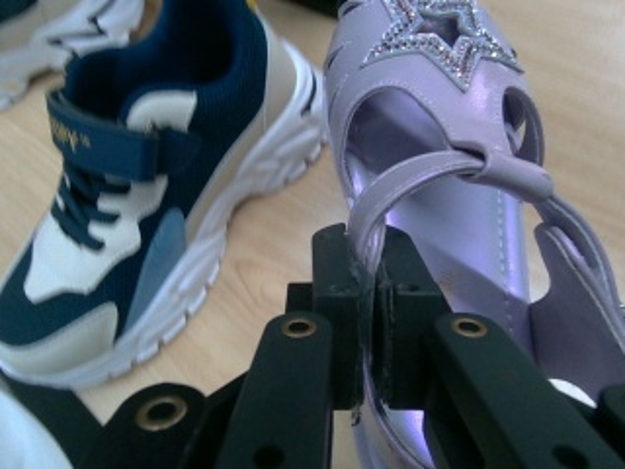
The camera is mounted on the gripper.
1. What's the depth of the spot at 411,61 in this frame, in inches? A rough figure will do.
roughly 4 inches
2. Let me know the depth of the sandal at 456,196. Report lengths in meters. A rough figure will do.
roughly 0.13 meters
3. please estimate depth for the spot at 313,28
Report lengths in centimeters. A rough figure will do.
roughly 30 centimeters
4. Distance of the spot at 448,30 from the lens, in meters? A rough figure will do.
roughly 0.12 meters
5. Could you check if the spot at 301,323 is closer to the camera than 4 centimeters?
no
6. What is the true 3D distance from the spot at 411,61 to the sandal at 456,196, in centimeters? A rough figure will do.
roughly 4 centimeters
